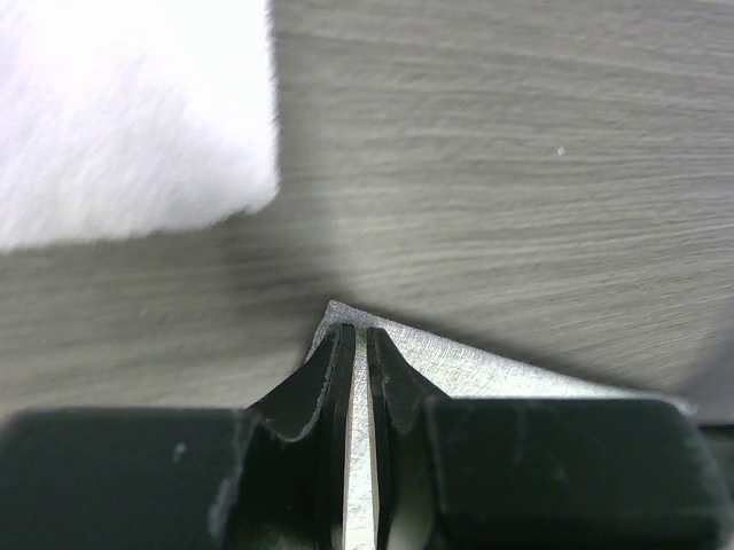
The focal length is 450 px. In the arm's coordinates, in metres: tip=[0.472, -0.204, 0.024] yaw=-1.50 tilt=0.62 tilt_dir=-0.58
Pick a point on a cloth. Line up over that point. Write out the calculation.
Cloth: at (139, 128)
Going straight down, the gripper lands at: (349, 322)
Error right in the image ≈ -0.056 m
Error up in the image ≈ 0.065 m
Image right, in the arm's axes = (cos(yaw), sin(yaw)) = (cos(-1.50), sin(-1.50)) = (0.071, -0.997)
Image up, in the arm's axes = (-sin(yaw), cos(yaw)) = (0.997, 0.071)
Move = error right × image right + error up × image up = -0.056 × (0.071, -0.997) + 0.065 × (0.997, 0.071) = (0.061, 0.060) m
New position = tip + move = (0.472, -0.204) + (0.061, 0.060) = (0.533, -0.144) m
Distance to move = √(0.061² + 0.060²) = 0.086 m
Lined up already (within 0.02 m)? 0.086 ≥ 0.02, so no
